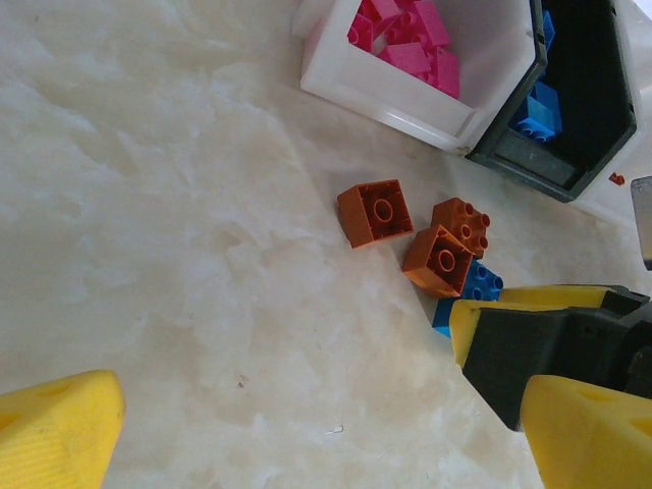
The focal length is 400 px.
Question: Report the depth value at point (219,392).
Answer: 0.176 m

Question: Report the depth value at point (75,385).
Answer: 0.082 m

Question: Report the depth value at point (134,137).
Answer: 0.181 m

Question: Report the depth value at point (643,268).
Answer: 0.420 m

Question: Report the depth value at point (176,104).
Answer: 0.195 m

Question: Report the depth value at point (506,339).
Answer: 0.183 m

